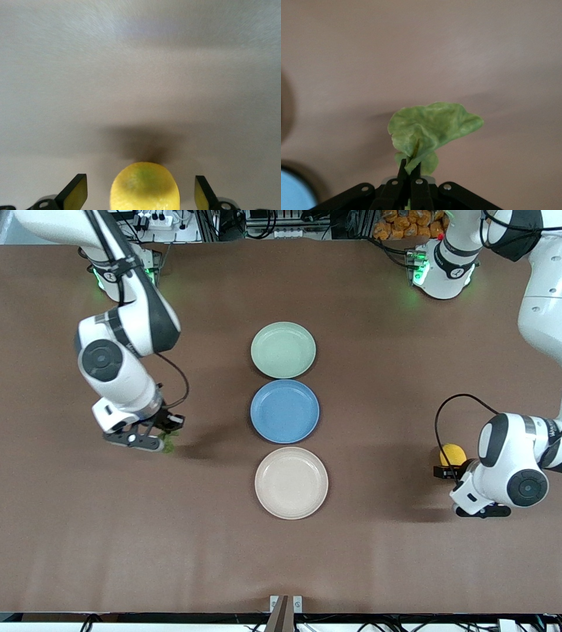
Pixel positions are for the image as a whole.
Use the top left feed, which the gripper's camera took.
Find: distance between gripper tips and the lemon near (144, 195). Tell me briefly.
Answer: Approximately 27 millimeters.
